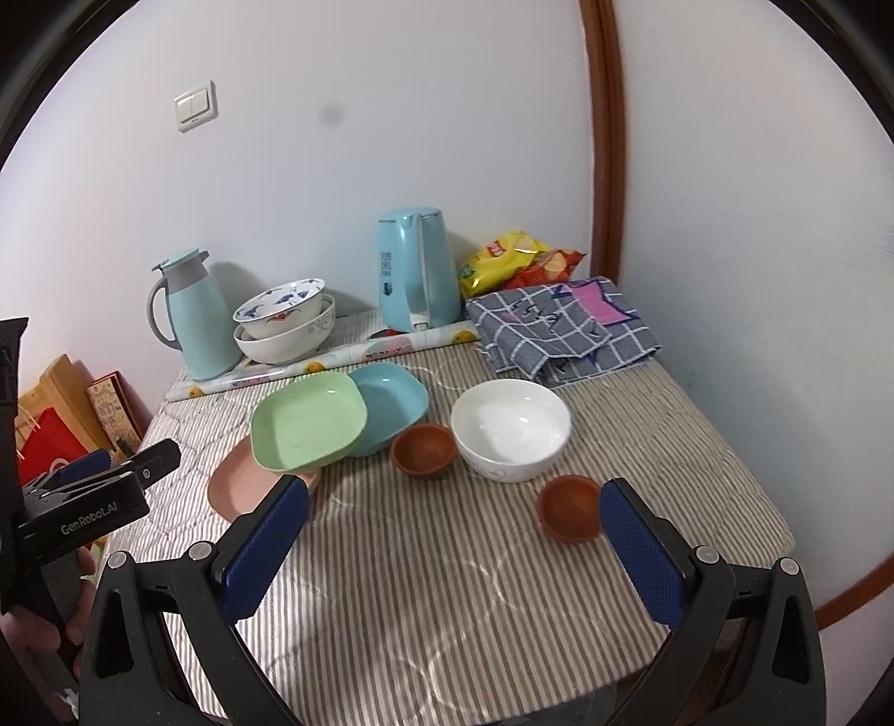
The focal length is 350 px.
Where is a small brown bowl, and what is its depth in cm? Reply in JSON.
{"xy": [569, 500], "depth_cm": 31.2}
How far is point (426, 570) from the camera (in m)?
0.283
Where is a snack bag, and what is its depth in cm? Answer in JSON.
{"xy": [507, 256], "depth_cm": 60.0}
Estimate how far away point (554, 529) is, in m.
0.284
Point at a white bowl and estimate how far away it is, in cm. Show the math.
Location: (510, 427)
Opposite edges: (452, 430), (570, 430)
Size in pixels = 570 - 452 = 118 px
True size ~ 12.0 cm
Distance = focal length * true size / size in pixels = 350 * 12.0 / 118 = 35.6 cm
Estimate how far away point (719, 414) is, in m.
0.482
